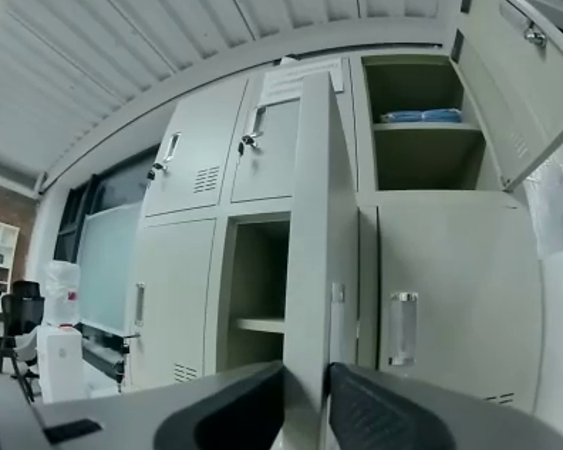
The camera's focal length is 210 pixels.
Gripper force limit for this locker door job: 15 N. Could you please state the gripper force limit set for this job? The gripper force limit for this job is 15 N.
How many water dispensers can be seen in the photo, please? Just one
From this vantage point, how far off is the open locker door at column 312, row 310? 4.1 inches.
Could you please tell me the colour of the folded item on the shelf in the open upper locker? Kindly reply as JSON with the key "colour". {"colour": "blue"}
Compute the depth of the spot at column 285, row 395 in camera coordinates. 3.5 inches.
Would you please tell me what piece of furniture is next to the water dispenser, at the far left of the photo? An office chair
quick check: the spot at column 438, row 159 or the spot at column 211, row 114 closer to cam? The spot at column 438, row 159.
How distant is the open locker door at column 312, row 310 from the spot at column 258, row 392? 1.9 inches.
